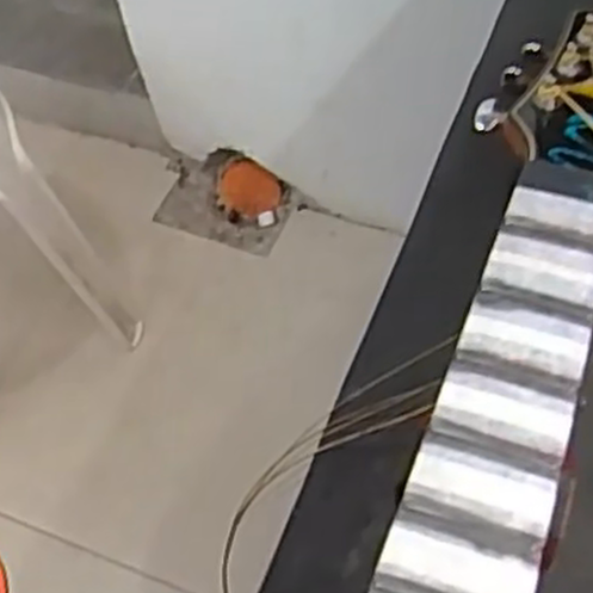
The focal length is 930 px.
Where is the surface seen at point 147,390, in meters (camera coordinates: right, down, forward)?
(-0.208, 0.130, 1.348)

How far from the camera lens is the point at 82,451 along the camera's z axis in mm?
1310

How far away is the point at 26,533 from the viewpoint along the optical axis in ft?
4.17

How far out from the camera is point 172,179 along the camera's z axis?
1546mm

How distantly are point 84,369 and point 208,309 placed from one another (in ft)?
0.64

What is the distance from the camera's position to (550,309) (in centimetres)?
35.5

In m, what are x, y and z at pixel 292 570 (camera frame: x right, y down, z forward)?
(-0.001, 0.119, 0.424)

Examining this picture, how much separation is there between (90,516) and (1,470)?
0.471 feet

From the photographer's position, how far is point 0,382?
1.40 metres

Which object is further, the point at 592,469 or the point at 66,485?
the point at 66,485

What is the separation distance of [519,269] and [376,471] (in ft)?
0.40

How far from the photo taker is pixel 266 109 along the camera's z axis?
138.0cm

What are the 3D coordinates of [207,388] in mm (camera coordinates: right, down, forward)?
(-123, 126, 1329)

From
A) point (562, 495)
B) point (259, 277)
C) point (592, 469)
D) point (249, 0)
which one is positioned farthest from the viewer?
point (259, 277)

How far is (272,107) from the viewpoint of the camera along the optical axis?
1372mm

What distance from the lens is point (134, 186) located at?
60.80 inches

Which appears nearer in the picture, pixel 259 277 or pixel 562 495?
pixel 562 495

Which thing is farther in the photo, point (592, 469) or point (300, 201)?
point (300, 201)

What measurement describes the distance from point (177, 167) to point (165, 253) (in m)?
0.17

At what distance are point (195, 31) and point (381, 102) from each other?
29.4 cm

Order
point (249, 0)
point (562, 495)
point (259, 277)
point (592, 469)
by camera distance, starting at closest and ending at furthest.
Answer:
1. point (562, 495)
2. point (592, 469)
3. point (249, 0)
4. point (259, 277)

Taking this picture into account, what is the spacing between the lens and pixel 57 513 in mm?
1280

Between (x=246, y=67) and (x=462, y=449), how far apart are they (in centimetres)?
110.4
